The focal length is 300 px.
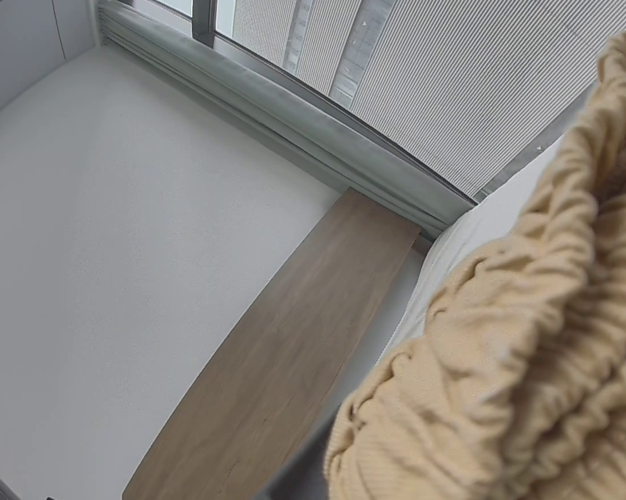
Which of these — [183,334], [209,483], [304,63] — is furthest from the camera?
[304,63]

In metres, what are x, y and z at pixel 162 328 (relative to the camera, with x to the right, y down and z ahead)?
(-0.542, 0.271, 1.024)

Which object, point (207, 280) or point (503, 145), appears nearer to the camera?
point (503, 145)

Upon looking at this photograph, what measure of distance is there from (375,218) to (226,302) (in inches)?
27.71

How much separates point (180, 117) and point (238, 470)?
154.2cm

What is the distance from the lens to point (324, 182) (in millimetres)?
1424

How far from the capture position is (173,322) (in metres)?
1.04

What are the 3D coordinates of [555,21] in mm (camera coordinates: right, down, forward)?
(641, -675, 516)

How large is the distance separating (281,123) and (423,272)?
0.87m

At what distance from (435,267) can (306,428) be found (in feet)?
2.31

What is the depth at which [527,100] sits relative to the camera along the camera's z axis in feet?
2.38

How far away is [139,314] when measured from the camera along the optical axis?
1.03 meters

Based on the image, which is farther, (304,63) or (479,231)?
(304,63)

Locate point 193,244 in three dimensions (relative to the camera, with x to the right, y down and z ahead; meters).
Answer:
(-0.477, -0.020, 1.186)

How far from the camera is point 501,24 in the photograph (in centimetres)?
63.2

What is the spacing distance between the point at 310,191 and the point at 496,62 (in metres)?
0.96

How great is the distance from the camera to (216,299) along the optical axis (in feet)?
3.63

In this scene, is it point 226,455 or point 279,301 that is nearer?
point 226,455

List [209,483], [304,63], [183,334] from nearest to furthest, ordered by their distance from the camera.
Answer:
[209,483] → [183,334] → [304,63]

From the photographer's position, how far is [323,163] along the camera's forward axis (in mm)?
1294

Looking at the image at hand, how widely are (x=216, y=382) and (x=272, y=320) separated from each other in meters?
0.28

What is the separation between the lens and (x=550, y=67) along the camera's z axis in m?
0.61

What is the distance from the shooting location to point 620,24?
38.2cm
